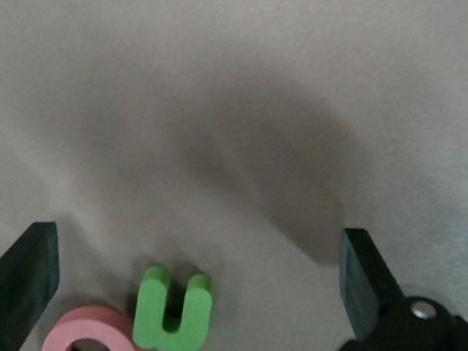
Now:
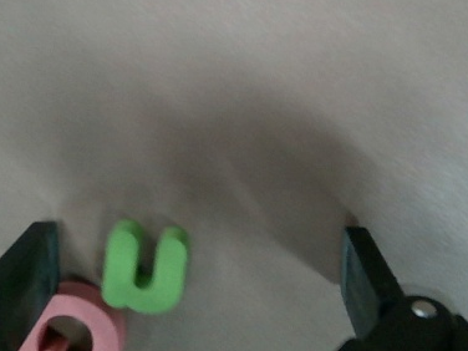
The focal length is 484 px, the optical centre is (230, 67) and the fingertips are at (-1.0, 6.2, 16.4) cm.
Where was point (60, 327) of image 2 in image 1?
[85, 349]
